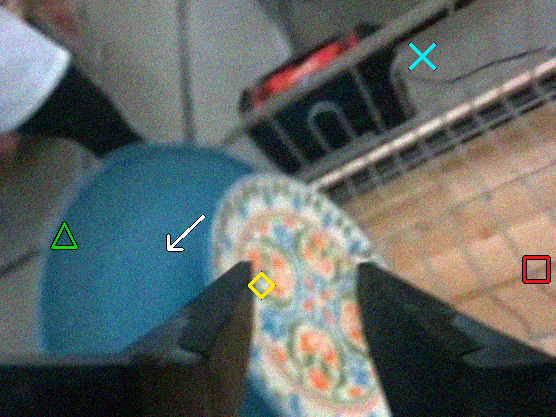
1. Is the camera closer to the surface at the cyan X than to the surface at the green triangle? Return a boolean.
False
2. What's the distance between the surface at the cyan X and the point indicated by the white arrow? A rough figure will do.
Approximately 151 cm
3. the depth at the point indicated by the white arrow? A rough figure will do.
Approximately 24 cm
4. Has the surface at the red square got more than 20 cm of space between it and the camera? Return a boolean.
True
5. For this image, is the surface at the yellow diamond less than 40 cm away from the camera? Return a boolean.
True
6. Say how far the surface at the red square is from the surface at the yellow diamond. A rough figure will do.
Approximately 22 cm
